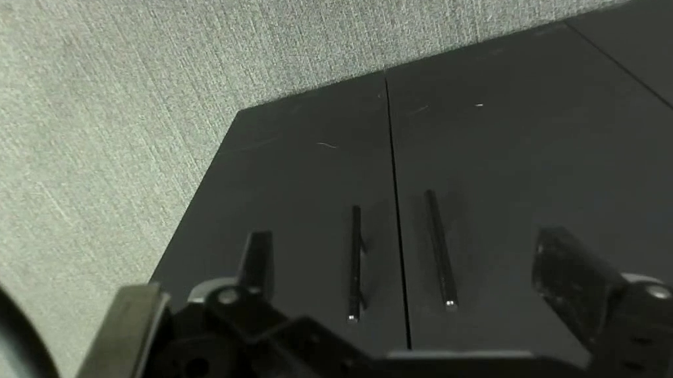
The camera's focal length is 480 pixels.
Let me know whether the spot at (147, 85) is farther from the camera than 60 cm. (yes/no)
Yes
Let me know the depth of the bar handle @ (440, 248).
The camera is 46.1 cm from the bar handle @ (440, 248).
How far is the spot at (496, 55) away from the spot at (264, 84)?
51.7 cm or so.
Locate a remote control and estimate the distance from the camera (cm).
I don't see the remote control anywhere in the frame.
